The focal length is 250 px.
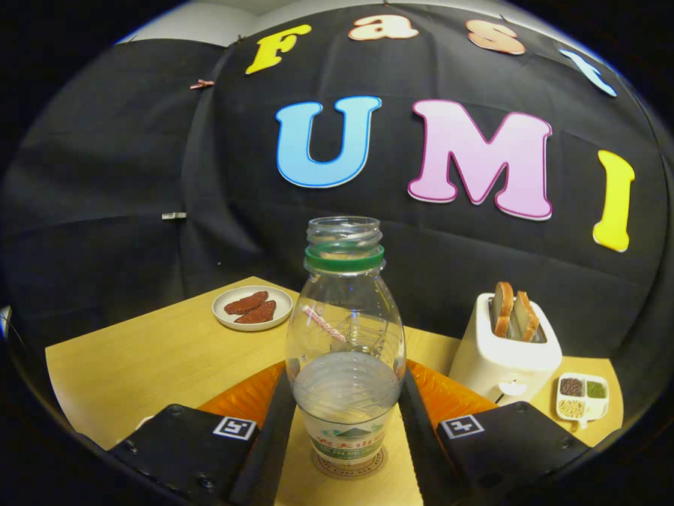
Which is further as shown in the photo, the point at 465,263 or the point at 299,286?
the point at 299,286

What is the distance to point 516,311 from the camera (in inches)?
10.51

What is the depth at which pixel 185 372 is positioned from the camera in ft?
1.02

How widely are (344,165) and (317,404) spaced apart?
2.035 feet

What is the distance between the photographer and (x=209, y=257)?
93.5 cm

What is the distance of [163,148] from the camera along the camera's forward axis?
751 millimetres

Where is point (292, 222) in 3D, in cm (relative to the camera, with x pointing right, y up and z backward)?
(-13.4, 10.4, -72.0)

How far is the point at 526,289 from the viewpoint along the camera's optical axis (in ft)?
1.45

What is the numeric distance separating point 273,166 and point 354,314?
744 mm

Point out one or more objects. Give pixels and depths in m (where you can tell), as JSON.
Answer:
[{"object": "white toaster", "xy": [504, 355], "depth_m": 0.192}, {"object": "small wooden table", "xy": [148, 359]}]

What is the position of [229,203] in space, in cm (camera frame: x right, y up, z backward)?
(-40.7, 21.8, -84.7)

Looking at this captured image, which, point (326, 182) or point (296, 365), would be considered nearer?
point (296, 365)

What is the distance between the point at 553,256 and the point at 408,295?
1.272ft

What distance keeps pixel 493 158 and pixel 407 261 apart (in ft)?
1.17

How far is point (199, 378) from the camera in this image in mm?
304

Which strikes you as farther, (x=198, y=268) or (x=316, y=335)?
(x=198, y=268)

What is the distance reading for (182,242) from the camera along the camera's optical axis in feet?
3.02

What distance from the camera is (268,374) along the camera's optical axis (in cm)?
11.3
